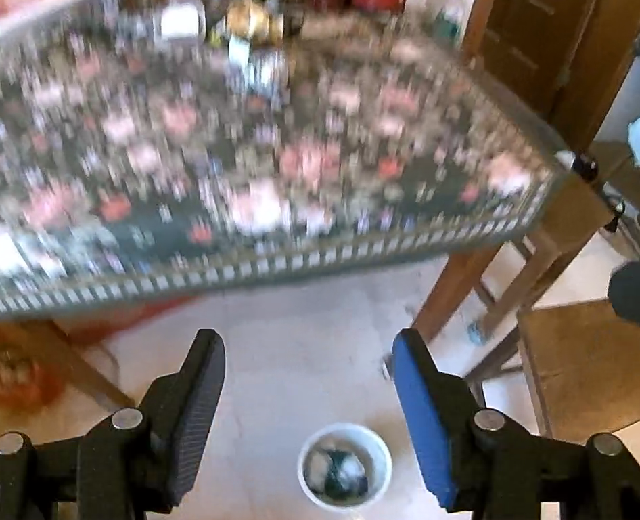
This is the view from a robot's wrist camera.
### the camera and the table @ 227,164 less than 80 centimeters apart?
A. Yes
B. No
A

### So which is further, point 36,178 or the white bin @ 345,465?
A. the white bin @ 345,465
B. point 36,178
A

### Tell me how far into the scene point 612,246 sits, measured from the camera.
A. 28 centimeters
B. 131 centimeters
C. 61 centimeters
B

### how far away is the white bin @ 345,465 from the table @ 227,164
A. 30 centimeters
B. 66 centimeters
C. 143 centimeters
B

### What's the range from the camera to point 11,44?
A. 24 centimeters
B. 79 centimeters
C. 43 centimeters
C

